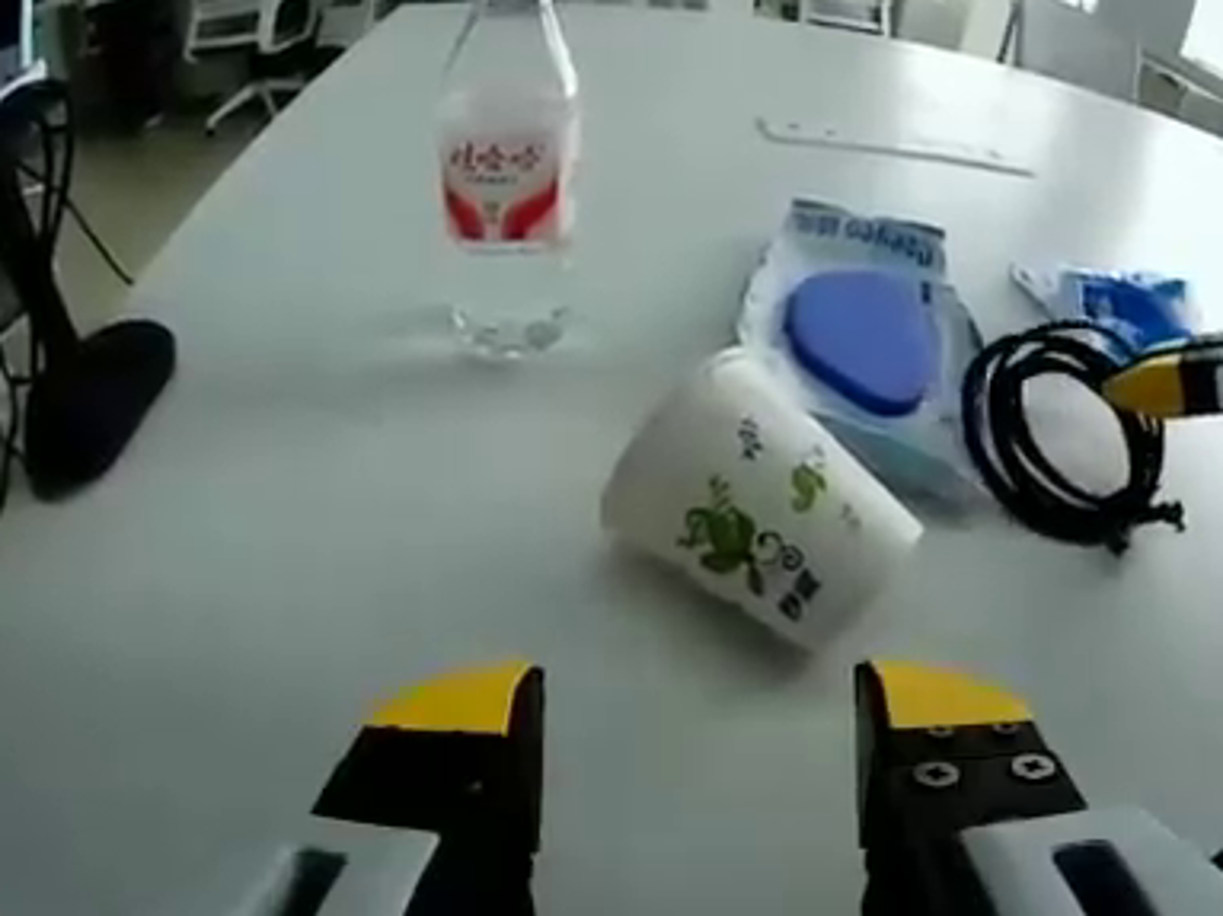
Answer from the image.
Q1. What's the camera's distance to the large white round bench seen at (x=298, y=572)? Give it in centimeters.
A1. 19.3

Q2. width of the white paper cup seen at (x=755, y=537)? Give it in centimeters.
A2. 8.2

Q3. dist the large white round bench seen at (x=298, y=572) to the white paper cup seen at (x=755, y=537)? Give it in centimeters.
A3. 15.3

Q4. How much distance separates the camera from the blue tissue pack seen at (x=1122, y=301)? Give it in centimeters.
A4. 38.6

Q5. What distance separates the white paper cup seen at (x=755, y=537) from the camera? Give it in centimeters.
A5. 18.1

